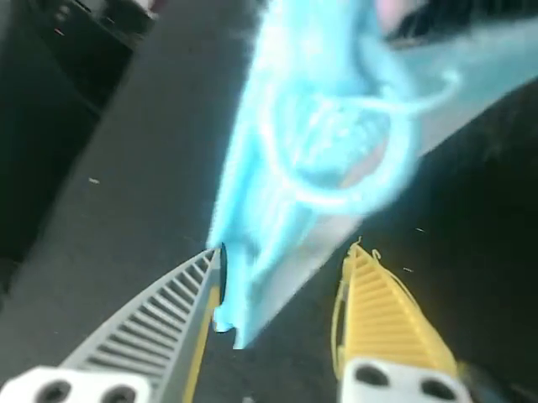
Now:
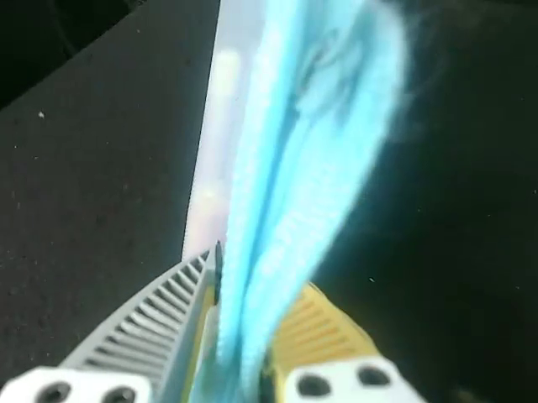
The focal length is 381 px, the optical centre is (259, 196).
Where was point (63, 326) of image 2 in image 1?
hidden
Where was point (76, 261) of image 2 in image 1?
hidden
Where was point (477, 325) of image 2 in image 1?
[536, 249]
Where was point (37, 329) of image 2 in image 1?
hidden
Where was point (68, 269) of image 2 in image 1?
hidden
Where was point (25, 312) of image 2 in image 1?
hidden
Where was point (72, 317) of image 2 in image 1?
hidden
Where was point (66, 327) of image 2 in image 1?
hidden
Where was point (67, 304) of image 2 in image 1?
hidden
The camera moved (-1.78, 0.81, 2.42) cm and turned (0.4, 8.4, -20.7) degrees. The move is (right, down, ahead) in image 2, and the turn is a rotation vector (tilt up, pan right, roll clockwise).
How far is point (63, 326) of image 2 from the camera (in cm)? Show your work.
In image 1: hidden, so can't triangulate
Depth ~ 30.8 cm
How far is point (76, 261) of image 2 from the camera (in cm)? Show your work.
In image 1: hidden, so can't triangulate
Depth ~ 33.6 cm
